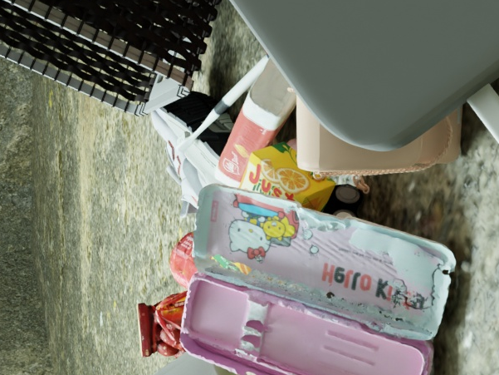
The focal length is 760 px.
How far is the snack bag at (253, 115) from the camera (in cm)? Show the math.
Edge pixels: (284, 76), (217, 180)
Physical span across the line of sight ~ 11.1 cm
Span in pixels = sqrt((284 - 217)**2 + (180 - 76)**2) = 124 px
Distance = focal length * physical span / span in pixels = 760 * 11.1 / 124 = 68.0 cm
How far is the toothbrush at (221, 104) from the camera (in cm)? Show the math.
Edge pixels: (175, 151), (268, 61)
Physical span across the line of sight ~ 13.3 cm
Span in pixels = sqrt((268 - 175)**2 + (151 - 61)**2) = 129 px
Distance = focal length * physical span / span in pixels = 760 * 13.3 / 129 = 78.4 cm
